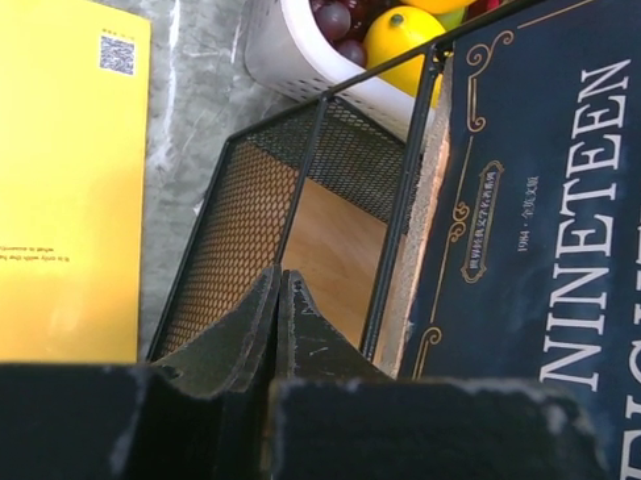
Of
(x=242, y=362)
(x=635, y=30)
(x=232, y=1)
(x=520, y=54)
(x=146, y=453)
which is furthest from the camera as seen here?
(x=232, y=1)

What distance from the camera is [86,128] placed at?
0.803 ft

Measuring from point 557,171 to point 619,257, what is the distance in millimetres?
31

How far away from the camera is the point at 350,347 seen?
0.296 feet

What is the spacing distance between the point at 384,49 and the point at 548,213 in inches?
7.09

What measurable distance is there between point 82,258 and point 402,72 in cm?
19.3

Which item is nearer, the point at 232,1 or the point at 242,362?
the point at 242,362

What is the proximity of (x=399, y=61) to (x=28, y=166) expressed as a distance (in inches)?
6.71

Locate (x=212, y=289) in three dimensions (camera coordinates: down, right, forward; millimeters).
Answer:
(25, -54, 255)

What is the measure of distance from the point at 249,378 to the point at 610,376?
7.9cm

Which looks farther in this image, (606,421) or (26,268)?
(26,268)

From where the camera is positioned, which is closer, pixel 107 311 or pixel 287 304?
pixel 287 304

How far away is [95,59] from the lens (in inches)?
9.82

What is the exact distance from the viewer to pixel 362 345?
0.158 meters

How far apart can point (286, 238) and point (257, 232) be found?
0.078 feet

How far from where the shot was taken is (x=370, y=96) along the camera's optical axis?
9.46 inches

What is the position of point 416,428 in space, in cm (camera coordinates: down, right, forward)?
(1.2, 0.6, 3.2)

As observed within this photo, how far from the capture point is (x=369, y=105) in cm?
24.4

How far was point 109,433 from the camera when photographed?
32mm

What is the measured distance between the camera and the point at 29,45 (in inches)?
9.05

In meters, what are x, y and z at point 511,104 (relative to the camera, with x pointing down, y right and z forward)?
(-0.042, 0.060, 0.161)

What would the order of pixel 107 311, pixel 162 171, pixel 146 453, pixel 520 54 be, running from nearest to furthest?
pixel 146 453
pixel 520 54
pixel 107 311
pixel 162 171

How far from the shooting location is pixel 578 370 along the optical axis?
0.114m
